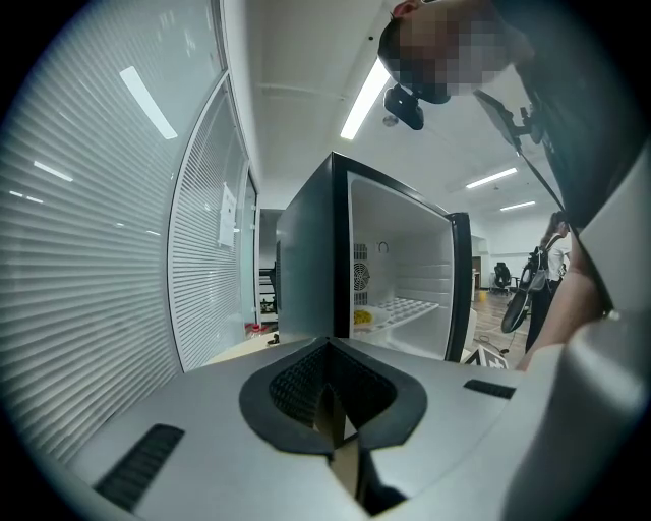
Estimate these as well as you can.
**How far is pixel <440, 182> to pixel <355, 350>? I need it in centimeters.**
485.2 cm

**what's the real distance pixel <393, 166> to pixel <238, 298>
I need it in centimeters.**
381.0 cm

**How far does the camera sit from pixel <393, 166>? I need it in centimeters.**
296.1 cm

**Determine the distance from pixel <233, 341> to pixel <410, 274>. I need it in centimeters.**
142.5 cm

**Which of pixel <355, 350> and pixel <195, 180> is at the front, depth-wise?**
Pixel <355, 350>

**From this vantage point, how far off is pixel <440, 182>? I need it in centimeters.**
321.5 cm

**Does pixel <238, 298> lie beyond 90 cm of the camera? Reply YES or NO.**
YES

**How far away does pixel <233, 341> sit from the point where this was shot? I need it in centimeters.**
113.6 cm

